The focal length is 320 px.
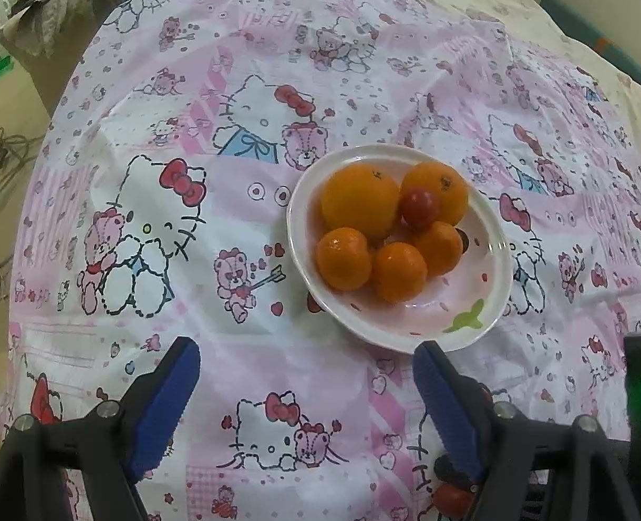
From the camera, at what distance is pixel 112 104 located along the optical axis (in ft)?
0.847

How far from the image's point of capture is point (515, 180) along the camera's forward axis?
322 millimetres

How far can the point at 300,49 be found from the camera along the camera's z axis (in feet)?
1.140

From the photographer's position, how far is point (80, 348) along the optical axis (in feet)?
0.556

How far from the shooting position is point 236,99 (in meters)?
0.294

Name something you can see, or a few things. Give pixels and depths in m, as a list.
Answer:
- pink cartoon-cat tablecloth [251,142]: 0.273 m

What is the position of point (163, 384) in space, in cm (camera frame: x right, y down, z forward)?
(-4.5, 3.6, 8.1)

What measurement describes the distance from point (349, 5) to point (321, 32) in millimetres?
160

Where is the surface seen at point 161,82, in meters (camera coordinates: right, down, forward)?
(-0.166, -0.189, 0.274)

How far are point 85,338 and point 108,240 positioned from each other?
0.073 meters

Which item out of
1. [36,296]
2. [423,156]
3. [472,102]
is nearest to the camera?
[36,296]

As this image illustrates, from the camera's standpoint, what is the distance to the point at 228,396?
182 mm

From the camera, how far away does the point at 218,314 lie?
20.5cm

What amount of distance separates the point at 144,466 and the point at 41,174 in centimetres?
31.0

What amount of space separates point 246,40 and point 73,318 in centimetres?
34.5

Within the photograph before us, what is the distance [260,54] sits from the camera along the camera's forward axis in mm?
327

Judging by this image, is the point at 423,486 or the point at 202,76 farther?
the point at 202,76

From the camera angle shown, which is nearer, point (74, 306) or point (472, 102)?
point (74, 306)
